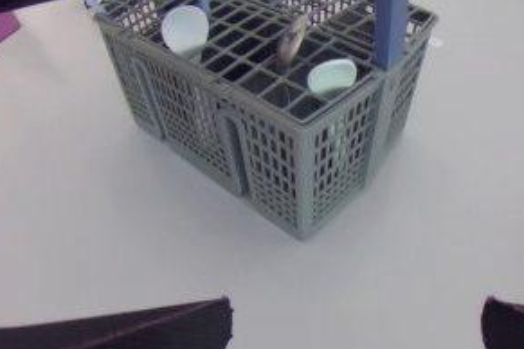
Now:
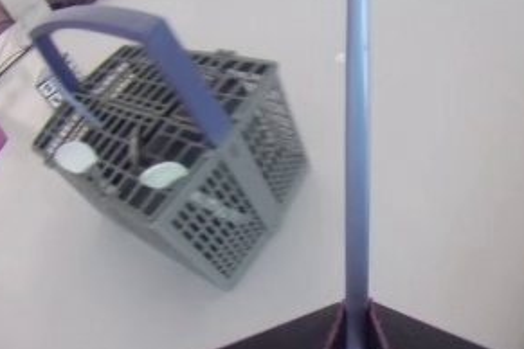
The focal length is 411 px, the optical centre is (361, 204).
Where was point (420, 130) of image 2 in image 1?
[509, 130]
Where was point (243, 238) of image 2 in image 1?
[343, 185]
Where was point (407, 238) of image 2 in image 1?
[500, 227]
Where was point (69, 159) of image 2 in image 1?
[171, 31]
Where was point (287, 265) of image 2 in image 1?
[376, 227]
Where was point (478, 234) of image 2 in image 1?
out of view
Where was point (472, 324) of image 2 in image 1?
out of view
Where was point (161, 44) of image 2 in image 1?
out of view
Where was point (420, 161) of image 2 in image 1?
[510, 158]
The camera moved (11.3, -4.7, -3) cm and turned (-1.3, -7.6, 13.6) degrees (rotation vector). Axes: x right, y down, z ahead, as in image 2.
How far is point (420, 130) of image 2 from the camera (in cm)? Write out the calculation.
Same point in image 1: (509, 130)
Lens distortion: too large to triangulate
Depth by eye ≈ 38.3 cm
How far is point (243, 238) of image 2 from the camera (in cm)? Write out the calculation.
Same point in image 1: (343, 185)
Lens distortion: small
Corrected for the turn = (343, 185) rotated by (1.3, 7.6, -13.6) degrees = (392, 174)
Disparity in x = 392 − 243 = 149 px
Pixels from centre = 392 − 361 = 31 px
Depth = (focal length × move right − pixels from centre × move ahead) / disparity = (411 × 11.3 − 31 × (-3)) / 149 = (4644.3 − (-93)) / 149 = 4737.3 / 149 = 31.8 cm
